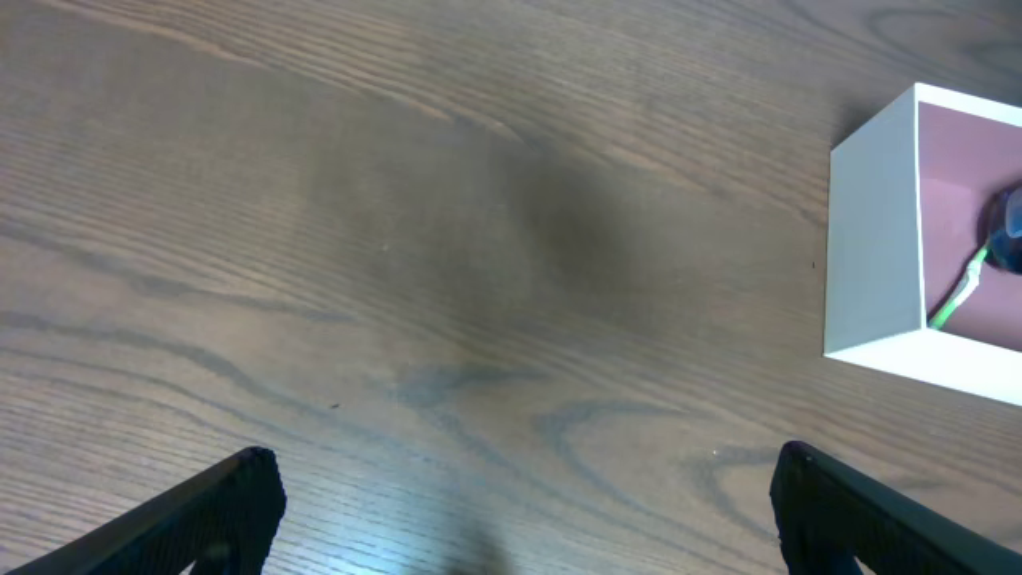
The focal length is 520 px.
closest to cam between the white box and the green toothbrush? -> The white box
